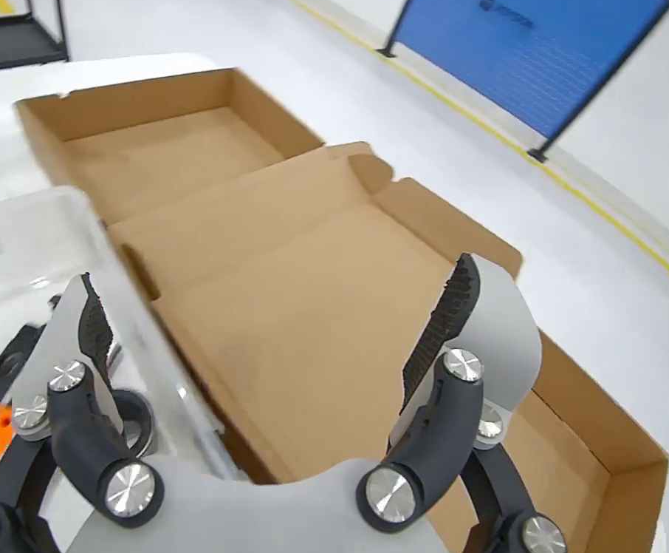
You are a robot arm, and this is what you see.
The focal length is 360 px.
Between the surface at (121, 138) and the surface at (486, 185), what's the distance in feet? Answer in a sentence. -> The estimated distance from the surface at (486, 185) to the surface at (121, 138) is 6.6 ft.
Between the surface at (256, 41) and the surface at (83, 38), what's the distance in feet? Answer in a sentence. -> The estimated distance from the surface at (83, 38) to the surface at (256, 41) is 3.5 ft.
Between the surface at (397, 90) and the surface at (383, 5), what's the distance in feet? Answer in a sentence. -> The estimated distance from the surface at (383, 5) to the surface at (397, 90) is 2.7 ft.
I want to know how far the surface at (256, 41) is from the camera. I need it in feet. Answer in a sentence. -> The camera is separated from the surface at (256, 41) by 7.5 ft.
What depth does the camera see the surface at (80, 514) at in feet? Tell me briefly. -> The depth at the surface at (80, 514) is 0.7 ft.
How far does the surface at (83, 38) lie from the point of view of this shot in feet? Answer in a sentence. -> Along the camera's viewing axis, the surface at (83, 38) is 5.6 ft out.
